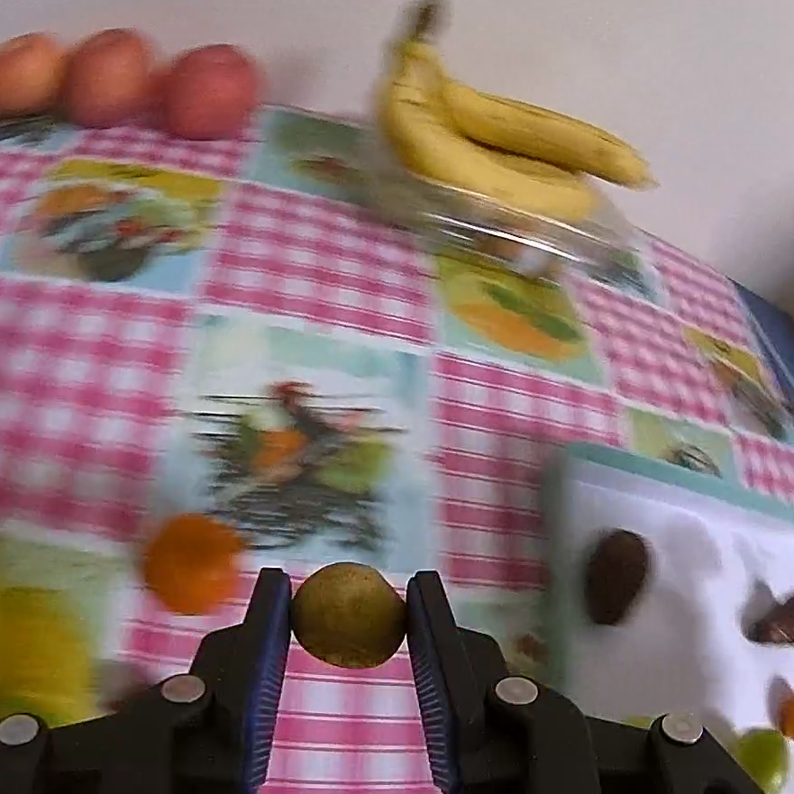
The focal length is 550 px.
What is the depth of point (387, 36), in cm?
35.5
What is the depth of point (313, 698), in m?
0.19
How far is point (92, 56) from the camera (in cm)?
28.6
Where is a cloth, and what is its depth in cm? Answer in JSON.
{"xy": [44, 382], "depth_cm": 22.0}
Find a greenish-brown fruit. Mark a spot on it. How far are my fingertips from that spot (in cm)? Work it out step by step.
Where the fingertips would meet: pixel (340, 581), depth ~ 13.1 cm
Greenish-brown fruit: pixel (348, 614), depth ~ 10.6 cm
Forward = object depth - fingertip depth = 10.6 - 13.1 = -2.5 cm
Right of the fingertips ~ 0.2 cm
Down from the fingertips ~ 0.0 cm
Straight-line distance = sqrt(forward**2 + right**2 + down**2) = sqrt((-2.5)**2 + 0.2**2 + 0.0**2) = 2.5 cm
